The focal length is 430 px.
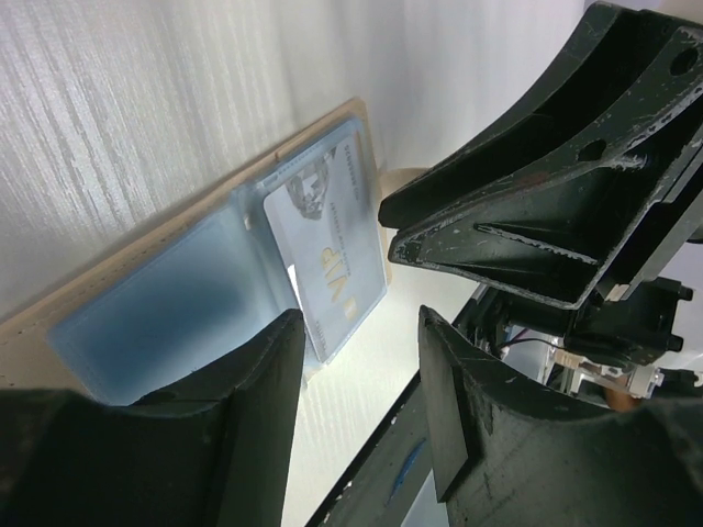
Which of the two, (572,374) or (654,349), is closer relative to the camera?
(654,349)

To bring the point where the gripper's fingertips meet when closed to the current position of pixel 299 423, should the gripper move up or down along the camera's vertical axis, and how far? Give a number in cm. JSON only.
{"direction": "down", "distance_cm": 5.7}

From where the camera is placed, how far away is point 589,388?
1424mm

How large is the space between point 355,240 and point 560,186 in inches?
3.47

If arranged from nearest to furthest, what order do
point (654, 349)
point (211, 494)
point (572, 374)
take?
1. point (211, 494)
2. point (654, 349)
3. point (572, 374)

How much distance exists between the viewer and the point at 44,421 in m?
0.034

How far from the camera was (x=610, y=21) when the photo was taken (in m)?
0.153

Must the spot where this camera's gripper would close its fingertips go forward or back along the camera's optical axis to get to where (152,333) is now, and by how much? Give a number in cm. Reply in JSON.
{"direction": "back", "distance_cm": 2.5}

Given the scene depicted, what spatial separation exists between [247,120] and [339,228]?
0.063 m

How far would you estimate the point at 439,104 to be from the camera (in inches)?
9.87

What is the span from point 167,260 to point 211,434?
76 millimetres

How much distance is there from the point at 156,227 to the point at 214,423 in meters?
0.078

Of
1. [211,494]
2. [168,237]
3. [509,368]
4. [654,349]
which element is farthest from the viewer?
[654,349]

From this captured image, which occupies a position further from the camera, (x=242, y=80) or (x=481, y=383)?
(x=242, y=80)

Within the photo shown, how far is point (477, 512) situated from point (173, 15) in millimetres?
136

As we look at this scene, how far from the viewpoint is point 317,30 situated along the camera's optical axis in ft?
0.514

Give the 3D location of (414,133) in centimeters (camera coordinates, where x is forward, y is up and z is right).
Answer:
(23.3, 7.1, 3.1)

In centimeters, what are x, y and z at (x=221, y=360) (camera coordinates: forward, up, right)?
(9.7, -2.2, -3.1)

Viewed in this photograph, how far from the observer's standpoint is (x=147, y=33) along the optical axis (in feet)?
0.354

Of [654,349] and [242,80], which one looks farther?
[654,349]

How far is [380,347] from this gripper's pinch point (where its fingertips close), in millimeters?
115

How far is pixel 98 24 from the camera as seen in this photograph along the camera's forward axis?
3.88 inches

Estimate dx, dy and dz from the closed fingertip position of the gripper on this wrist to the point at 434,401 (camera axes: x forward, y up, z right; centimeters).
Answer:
(-3.5, -1.7, 2.0)

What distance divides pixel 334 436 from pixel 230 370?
0.165 m

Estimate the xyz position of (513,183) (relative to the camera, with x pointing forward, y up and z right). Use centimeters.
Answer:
(15.1, 2.8, 5.5)

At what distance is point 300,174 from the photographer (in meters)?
0.162

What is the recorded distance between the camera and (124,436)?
0.045 meters
